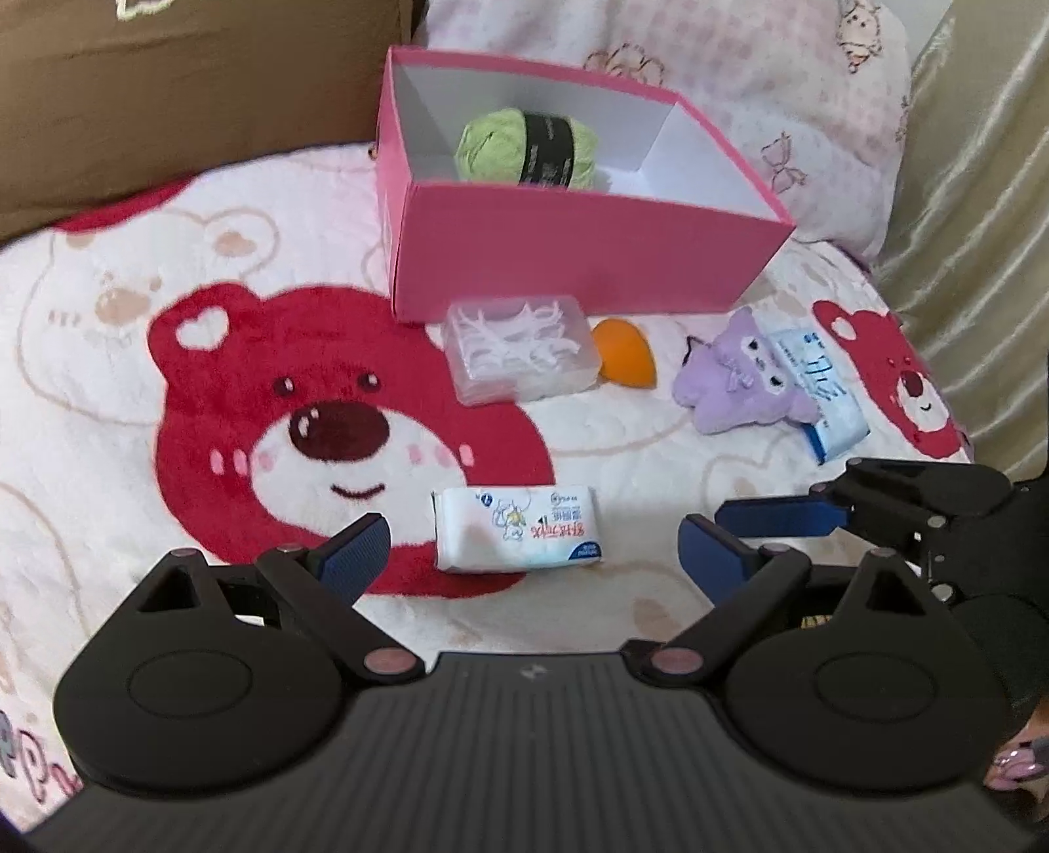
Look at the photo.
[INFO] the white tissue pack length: 82 mm
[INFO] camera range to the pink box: 293 mm
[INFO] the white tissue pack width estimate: 43 mm
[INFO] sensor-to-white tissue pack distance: 236 mm
